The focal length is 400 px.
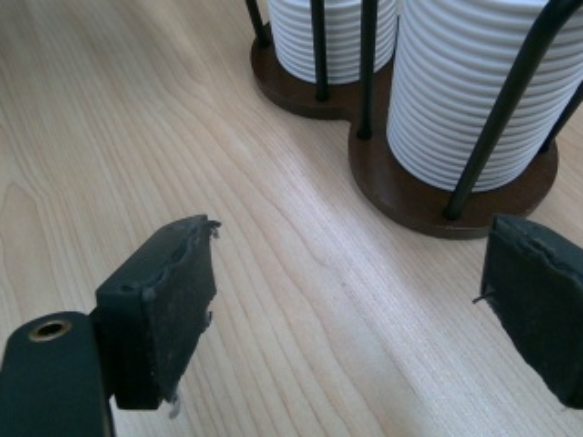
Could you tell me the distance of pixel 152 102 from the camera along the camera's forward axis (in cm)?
26.5

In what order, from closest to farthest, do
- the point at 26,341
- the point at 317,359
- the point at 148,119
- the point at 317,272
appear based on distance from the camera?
the point at 26,341
the point at 317,359
the point at 317,272
the point at 148,119

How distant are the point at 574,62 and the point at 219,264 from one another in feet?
0.552

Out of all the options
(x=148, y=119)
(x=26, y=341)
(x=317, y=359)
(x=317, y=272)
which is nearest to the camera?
(x=26, y=341)

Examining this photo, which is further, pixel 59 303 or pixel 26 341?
pixel 59 303

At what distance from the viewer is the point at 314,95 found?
233mm

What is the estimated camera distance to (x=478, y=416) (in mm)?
151

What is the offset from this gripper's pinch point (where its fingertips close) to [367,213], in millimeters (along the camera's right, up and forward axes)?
(23, 9, 91)

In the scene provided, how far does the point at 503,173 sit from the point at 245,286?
132mm

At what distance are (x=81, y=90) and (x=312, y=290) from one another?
21.9 cm

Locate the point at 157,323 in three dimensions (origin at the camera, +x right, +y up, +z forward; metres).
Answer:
(-0.023, -0.018, 0.069)

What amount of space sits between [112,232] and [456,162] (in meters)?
0.178

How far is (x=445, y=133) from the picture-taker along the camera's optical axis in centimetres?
16.2

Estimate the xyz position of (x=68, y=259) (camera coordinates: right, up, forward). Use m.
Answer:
(-0.116, -0.021, 0.213)

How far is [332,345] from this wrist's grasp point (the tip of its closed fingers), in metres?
0.078

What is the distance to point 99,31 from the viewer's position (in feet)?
1.027

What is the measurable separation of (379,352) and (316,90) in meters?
0.152

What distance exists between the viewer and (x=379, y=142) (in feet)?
0.688

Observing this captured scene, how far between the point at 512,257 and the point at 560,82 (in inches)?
3.55

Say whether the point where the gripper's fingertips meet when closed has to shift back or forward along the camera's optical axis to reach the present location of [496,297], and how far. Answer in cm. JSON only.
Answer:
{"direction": "back", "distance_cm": 2.0}

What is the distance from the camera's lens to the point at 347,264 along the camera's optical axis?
0.190m

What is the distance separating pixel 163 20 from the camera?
0.310 metres

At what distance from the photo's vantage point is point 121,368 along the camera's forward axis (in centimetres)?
7.0

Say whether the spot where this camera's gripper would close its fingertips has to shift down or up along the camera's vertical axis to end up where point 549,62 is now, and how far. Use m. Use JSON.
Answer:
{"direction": "up", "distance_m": 0.058}

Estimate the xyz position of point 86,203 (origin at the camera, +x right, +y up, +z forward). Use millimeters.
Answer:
(-115, 9, 231)

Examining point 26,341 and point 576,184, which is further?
point 576,184

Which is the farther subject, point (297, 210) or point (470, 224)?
point (297, 210)
